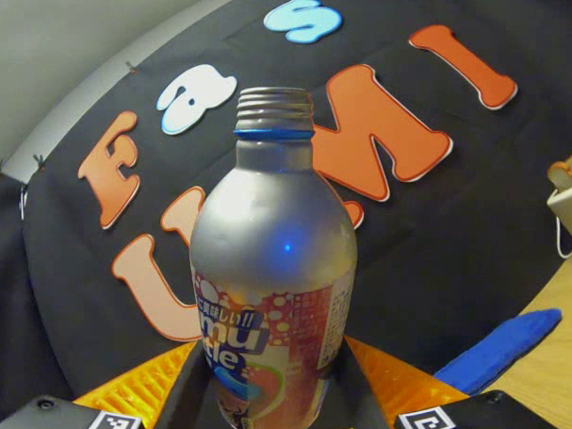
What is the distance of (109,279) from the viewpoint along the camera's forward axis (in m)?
0.61

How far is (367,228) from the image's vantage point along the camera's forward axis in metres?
0.52

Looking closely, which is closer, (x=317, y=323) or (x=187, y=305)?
(x=317, y=323)

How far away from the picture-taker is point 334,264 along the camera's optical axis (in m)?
0.10

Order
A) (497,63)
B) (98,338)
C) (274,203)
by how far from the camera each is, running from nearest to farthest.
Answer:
(274,203)
(497,63)
(98,338)

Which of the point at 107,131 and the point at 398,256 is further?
the point at 107,131

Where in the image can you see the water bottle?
[273,273]

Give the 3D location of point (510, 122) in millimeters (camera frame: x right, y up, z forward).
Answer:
(472, 214, 470)

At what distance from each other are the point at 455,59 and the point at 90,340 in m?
1.14

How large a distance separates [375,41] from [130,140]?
2.374ft

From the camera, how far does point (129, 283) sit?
1.950 feet

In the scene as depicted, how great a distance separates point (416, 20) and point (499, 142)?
42.7 centimetres

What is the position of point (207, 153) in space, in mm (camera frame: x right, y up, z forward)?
(-169, 152, 627)

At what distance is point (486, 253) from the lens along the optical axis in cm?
47.8

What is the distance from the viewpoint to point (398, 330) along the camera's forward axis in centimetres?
46.8

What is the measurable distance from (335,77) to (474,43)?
0.37 meters

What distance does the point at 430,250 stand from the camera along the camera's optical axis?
0.50 metres

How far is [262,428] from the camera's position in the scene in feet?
0.39
